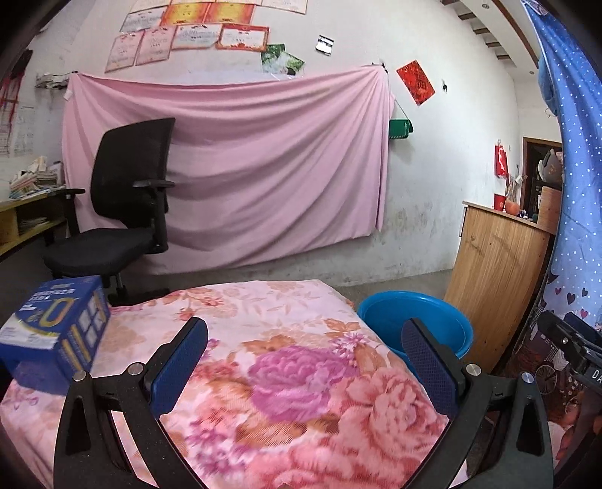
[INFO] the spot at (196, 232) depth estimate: 102.9 cm
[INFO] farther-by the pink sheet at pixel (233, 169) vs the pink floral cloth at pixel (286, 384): 79.0 cm
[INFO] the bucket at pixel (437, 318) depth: 48.9 cm
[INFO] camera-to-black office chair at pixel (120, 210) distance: 79.4 cm
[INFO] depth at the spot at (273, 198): 113.9 cm
